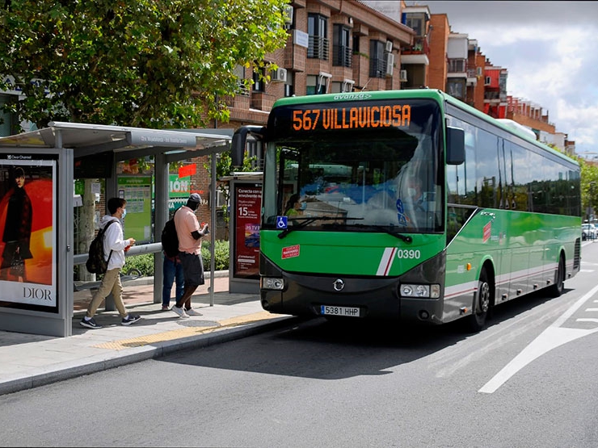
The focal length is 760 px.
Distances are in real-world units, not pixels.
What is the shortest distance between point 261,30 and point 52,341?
8081 millimetres

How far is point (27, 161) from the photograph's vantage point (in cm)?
963

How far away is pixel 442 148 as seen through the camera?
923cm

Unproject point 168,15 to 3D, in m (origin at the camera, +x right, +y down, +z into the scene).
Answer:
(-2.32, -3.71, 13.51)

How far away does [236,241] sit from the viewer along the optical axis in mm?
15061

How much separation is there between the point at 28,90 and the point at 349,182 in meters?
7.22

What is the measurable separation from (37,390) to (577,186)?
52.6 feet

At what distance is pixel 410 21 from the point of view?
191ft

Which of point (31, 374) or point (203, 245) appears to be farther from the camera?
point (203, 245)

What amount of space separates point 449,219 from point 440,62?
57.3m

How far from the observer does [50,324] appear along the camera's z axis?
963 centimetres

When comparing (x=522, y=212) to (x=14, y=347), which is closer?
(x=14, y=347)

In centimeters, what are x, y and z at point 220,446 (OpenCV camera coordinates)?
(-55, 157, 534)

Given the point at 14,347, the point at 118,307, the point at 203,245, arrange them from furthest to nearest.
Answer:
the point at 203,245 > the point at 118,307 > the point at 14,347

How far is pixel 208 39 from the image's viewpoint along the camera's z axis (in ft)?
47.7

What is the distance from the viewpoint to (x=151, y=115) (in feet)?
47.5

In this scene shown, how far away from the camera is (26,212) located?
9.74m

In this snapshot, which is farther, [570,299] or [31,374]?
[570,299]

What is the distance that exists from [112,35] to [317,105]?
215 inches

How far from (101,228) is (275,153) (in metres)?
2.63

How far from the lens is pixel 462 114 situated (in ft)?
33.8

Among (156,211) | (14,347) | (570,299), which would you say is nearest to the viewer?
(14,347)

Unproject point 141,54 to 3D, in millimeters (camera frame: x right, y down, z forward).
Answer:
(-2863, -3091, 13823)
